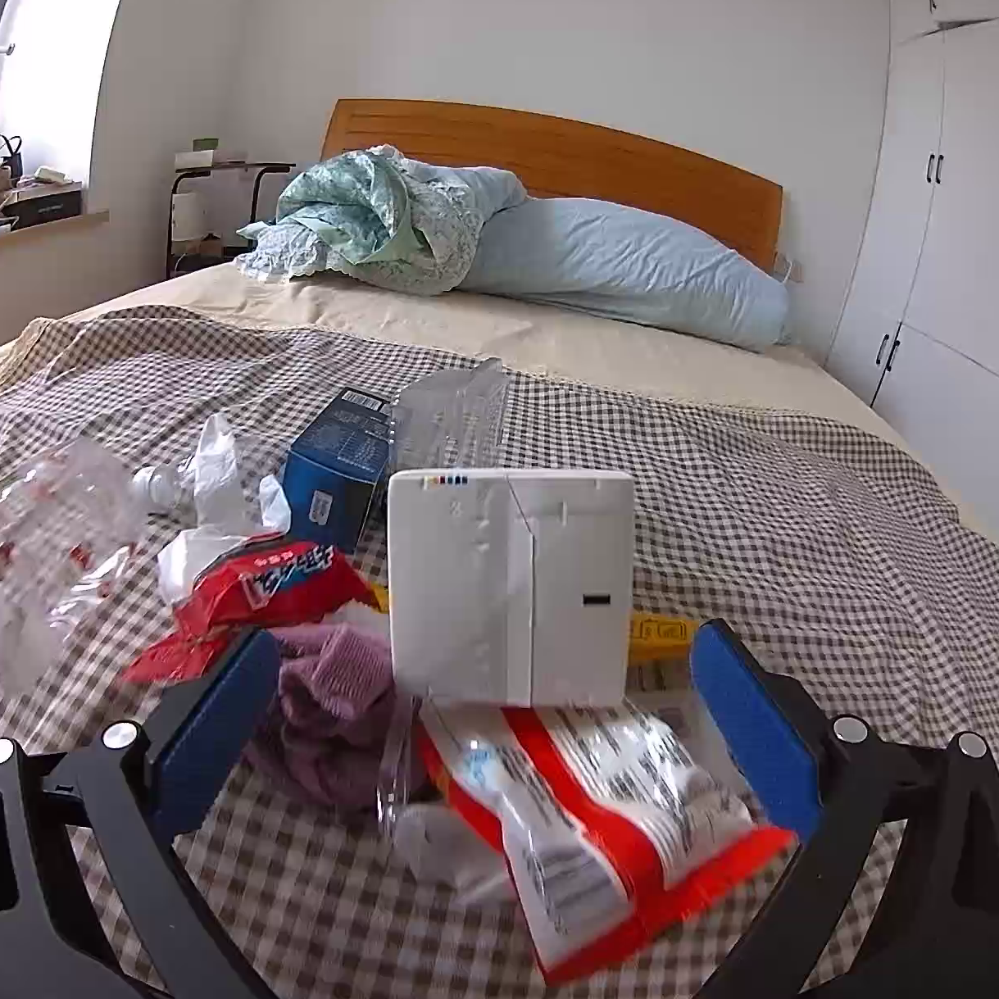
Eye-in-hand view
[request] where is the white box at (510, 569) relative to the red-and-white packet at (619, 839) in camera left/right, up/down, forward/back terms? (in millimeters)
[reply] 27 millimeters to the left, 65 millimeters up and 40 millimeters forward
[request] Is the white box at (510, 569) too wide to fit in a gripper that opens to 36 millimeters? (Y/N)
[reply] Y
